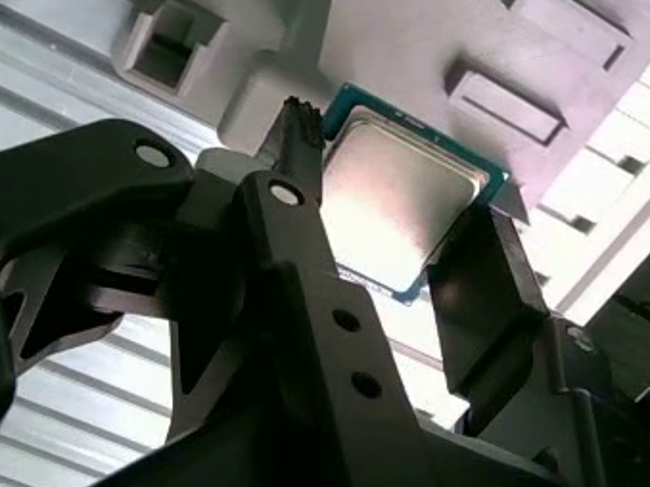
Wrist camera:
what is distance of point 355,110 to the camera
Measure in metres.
0.154

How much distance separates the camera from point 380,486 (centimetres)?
7.2

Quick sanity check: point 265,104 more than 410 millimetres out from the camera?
no

